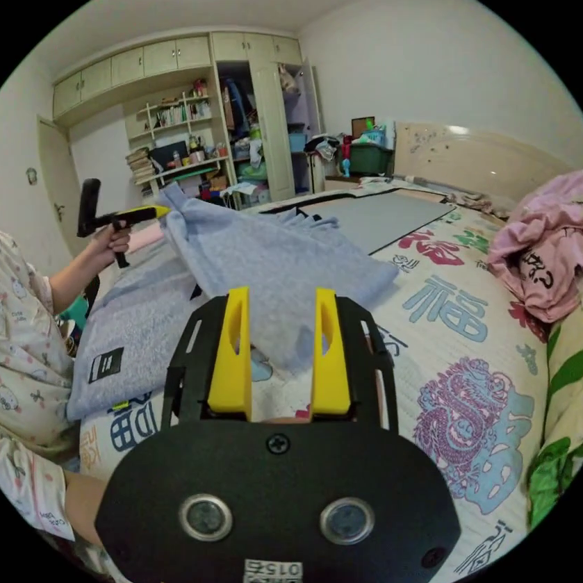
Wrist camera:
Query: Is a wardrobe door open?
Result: Yes, a wardrobe in the background is open, showing the things inside.
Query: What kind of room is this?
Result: It looks like a bedroom, with a bed and built-in cupboards.
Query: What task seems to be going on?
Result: Someone seems to be folding or arranging a light blue-gray garment using hand-held grippers.
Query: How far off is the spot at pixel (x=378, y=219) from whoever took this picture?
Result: Around 0.621 m.
